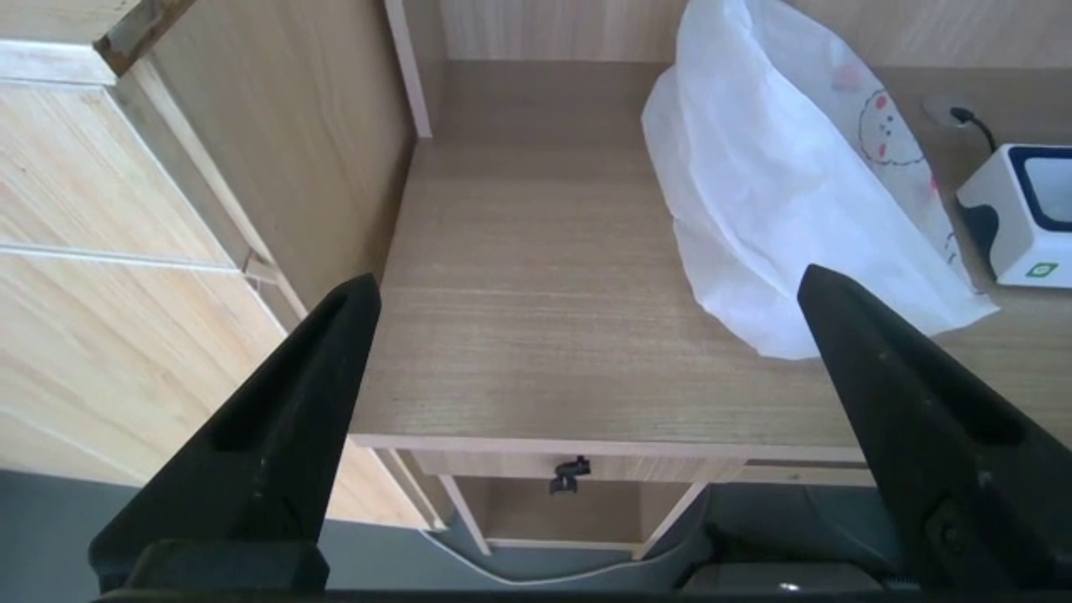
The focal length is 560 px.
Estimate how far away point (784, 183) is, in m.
0.40
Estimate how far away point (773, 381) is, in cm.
43.3
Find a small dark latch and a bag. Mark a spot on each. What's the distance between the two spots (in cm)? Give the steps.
Small dark latch: pixel (572, 469), depth ≈ 44.0 cm
Bag: pixel (794, 170), depth ≈ 39.6 cm
Gap in the image plane ≈ 27.6 cm
Depth gap = 44.0 − 39.6 = 4.4 cm
Straight-line distance = √(gap in the image plane² + depth gap²) = √(27.6² + 4.4²) = 27.9 cm
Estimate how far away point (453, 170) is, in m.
0.56
